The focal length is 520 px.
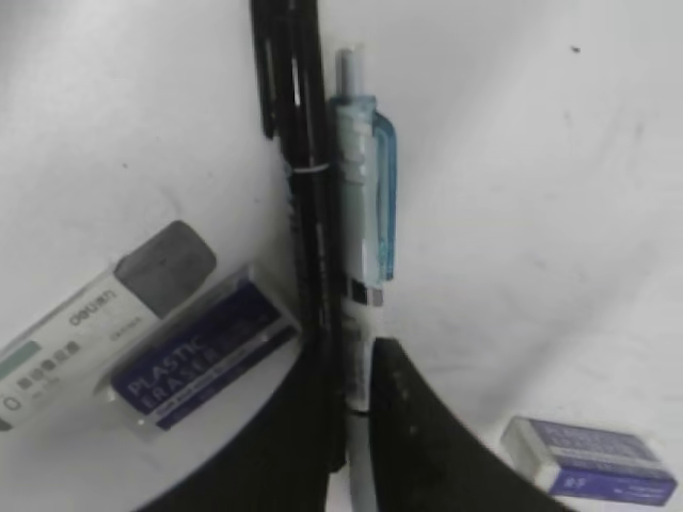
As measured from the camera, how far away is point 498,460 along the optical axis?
0.241 feet

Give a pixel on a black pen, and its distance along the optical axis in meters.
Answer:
[303, 193], 0.115 meters

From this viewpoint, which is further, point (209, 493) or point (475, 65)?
point (475, 65)

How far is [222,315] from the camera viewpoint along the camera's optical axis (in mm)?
129

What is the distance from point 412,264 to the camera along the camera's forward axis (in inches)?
5.48

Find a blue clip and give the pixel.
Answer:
[391, 184]

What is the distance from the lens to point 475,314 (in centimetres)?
14.8

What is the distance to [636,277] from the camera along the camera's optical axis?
0.499ft

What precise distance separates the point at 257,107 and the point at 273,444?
0.074 meters

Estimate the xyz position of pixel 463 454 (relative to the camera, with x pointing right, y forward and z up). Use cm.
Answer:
(1.7, 7.4, -3.0)

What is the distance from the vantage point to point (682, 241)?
15.0 centimetres

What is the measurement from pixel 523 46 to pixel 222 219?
82mm

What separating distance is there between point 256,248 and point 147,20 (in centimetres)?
5.5

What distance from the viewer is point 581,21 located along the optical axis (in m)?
0.124

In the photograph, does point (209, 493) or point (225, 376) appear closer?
point (209, 493)

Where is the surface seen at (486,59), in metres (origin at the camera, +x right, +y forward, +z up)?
(0.034, 0.123, 0.041)

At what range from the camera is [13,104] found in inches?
4.38

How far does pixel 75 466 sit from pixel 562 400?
0.470ft
